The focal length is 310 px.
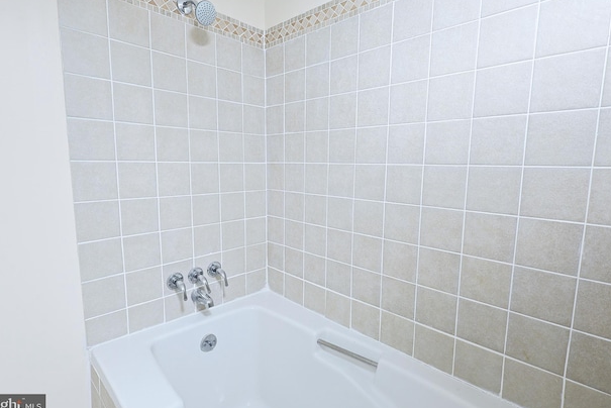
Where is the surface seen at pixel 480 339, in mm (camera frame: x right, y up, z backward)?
(581, -452, -1047)

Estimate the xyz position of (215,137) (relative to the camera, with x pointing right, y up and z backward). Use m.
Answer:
(-0.44, 0.32, -1.49)

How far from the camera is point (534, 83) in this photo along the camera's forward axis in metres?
0.88

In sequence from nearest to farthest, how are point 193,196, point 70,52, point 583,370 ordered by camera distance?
point 583,370 → point 70,52 → point 193,196

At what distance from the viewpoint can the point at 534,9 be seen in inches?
34.0

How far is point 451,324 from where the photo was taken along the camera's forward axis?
3.64ft

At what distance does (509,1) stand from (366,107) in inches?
20.8

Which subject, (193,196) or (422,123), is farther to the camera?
(193,196)

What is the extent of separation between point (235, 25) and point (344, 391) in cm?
174

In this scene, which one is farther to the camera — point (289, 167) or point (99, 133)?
point (289, 167)

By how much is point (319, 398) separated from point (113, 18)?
1.74 meters

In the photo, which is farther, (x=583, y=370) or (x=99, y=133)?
(x=99, y=133)

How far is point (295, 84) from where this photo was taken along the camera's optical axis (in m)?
1.51

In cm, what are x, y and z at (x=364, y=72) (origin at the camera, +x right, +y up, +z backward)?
(23, 53, -125)

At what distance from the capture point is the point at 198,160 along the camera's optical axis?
1433 millimetres

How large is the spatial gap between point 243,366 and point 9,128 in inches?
54.4

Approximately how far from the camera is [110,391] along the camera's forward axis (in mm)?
1023

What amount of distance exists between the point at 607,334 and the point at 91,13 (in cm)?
190

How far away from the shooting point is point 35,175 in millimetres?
1050

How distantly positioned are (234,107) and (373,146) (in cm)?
74

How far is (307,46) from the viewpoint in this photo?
1.43 metres

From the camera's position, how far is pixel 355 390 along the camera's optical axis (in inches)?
48.7

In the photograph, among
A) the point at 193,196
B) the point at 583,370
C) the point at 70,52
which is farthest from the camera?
the point at 193,196
